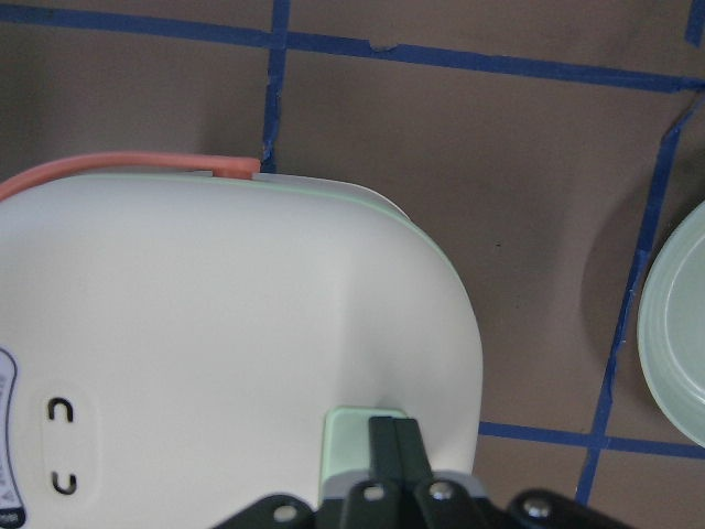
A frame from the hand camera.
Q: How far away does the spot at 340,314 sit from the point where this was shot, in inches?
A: Roughly 6.0 inches from the viewpoint.
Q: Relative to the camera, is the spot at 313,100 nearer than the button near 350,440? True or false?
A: false
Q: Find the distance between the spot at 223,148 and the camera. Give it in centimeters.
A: The camera is 31.9 centimeters from the spot at 223,148.
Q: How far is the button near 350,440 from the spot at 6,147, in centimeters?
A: About 30.9 centimeters, straight-line.
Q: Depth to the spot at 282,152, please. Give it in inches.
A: 12.5 inches or so.
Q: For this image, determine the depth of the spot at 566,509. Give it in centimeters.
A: The spot at 566,509 sits about 10.5 centimeters away.
